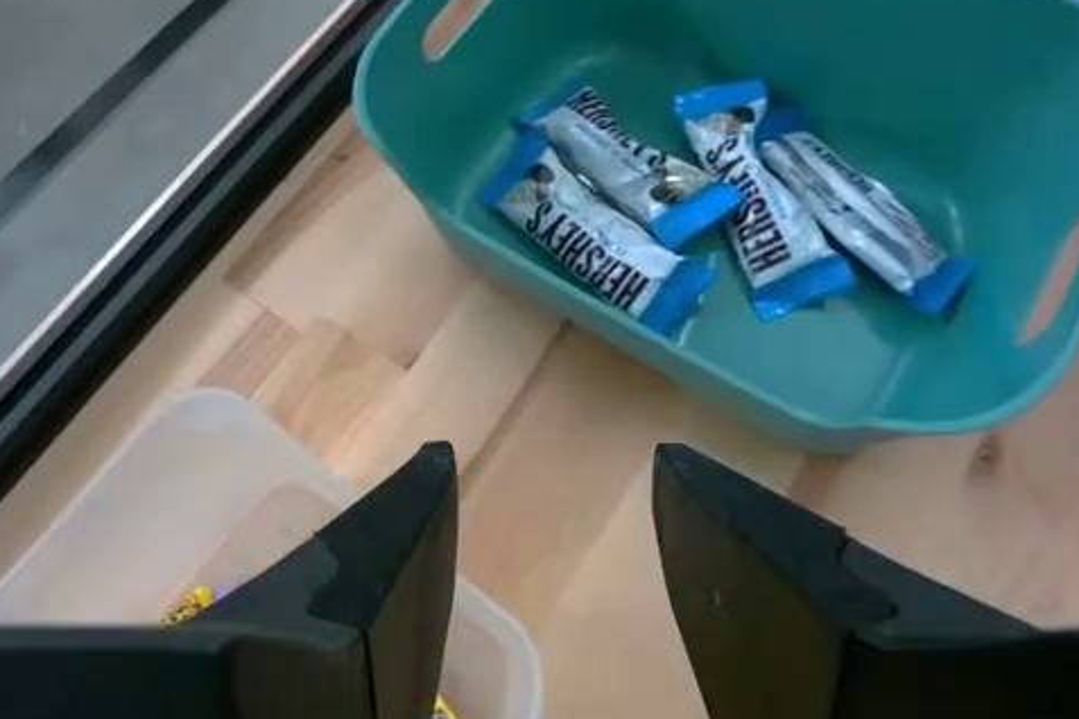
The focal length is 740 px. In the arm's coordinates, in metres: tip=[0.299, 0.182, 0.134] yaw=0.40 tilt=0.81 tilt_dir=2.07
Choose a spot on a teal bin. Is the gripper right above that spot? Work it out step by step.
Teal bin: at (973, 82)
Where the gripper would land: (569, 596)
Error right in the image ≈ 0.138 m
Error up in the image ≈ 0.148 m
Image right, in the arm's axes = (cos(yaw), sin(yaw)) = (cos(0.40), sin(0.40)) = (0.921, 0.389)
Image up, in the arm's axes = (-sin(yaw), cos(yaw)) = (-0.389, 0.921)
Move = error right × image right + error up × image up = 0.138 × (0.921, 0.389) + 0.148 × (-0.389, 0.921) = (0.070, 0.190) m
Target = tip + move = (0.299, 0.182) + (0.070, 0.190) = (0.369, 0.372) m
Length of the move = √(0.070² + 0.190²) = 0.202 m
Lined up (within 0.02 m)? 0.202 ≥ 0.02, so no
